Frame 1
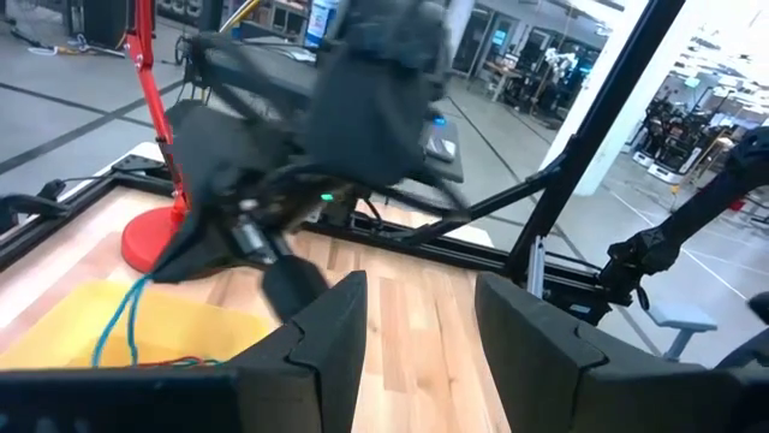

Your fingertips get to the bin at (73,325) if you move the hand 32.3 cm left, 17.2 cm down and 22.5 cm forward.
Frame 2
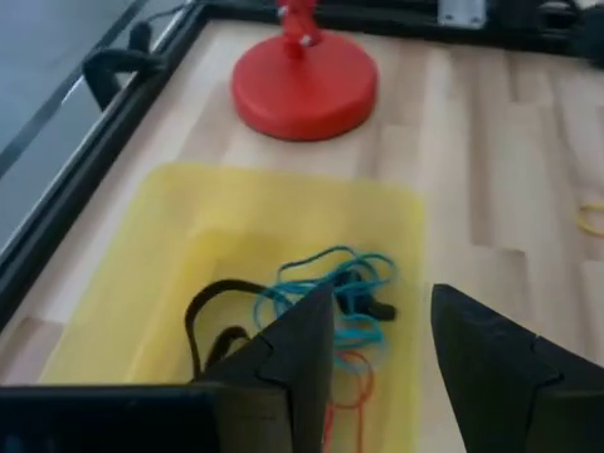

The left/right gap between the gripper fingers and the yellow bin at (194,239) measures 13.0 cm left.
